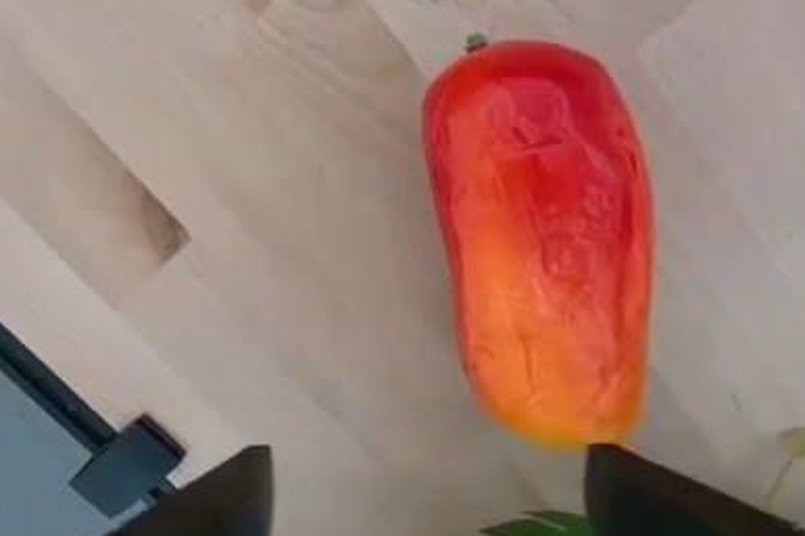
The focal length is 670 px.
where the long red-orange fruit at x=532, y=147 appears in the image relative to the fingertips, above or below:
above
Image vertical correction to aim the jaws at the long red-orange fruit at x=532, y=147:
up
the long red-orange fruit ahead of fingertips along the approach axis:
7 cm
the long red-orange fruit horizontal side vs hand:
right
